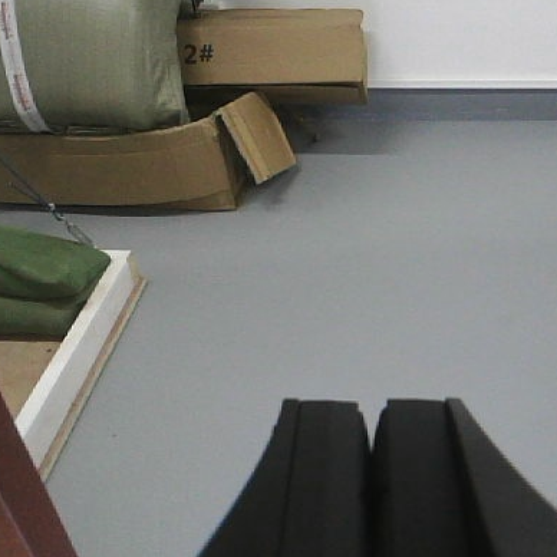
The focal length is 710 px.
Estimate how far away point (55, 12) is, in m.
1.642
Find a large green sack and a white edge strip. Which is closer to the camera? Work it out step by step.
Large green sack: pixel (99, 5), depth ≈ 165.7 cm
White edge strip: pixel (50, 399), depth ≈ 126.7 cm
Comparison: 126.7 < 165.7
Answer: white edge strip
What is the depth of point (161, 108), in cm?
171.8
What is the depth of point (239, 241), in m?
1.799
